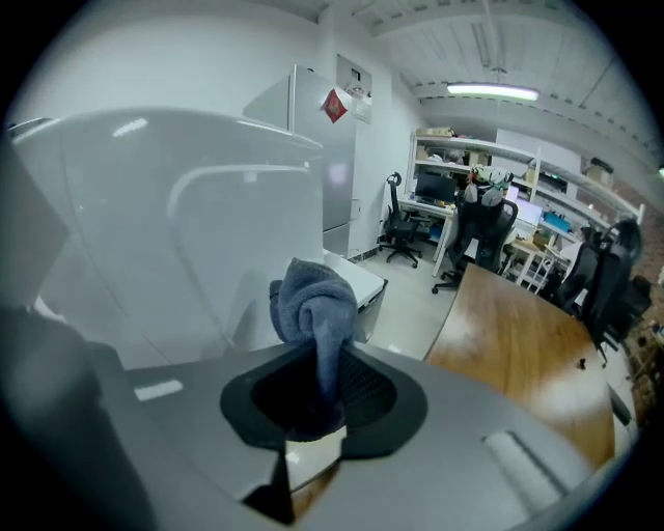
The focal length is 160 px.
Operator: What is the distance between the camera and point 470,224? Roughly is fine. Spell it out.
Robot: three feet
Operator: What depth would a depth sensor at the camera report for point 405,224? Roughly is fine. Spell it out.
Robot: six feet
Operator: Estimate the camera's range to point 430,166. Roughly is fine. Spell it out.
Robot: eight feet
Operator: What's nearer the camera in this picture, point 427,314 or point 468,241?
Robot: point 468,241
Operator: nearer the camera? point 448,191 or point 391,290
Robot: point 391,290
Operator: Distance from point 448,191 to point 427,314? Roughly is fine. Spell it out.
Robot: six feet
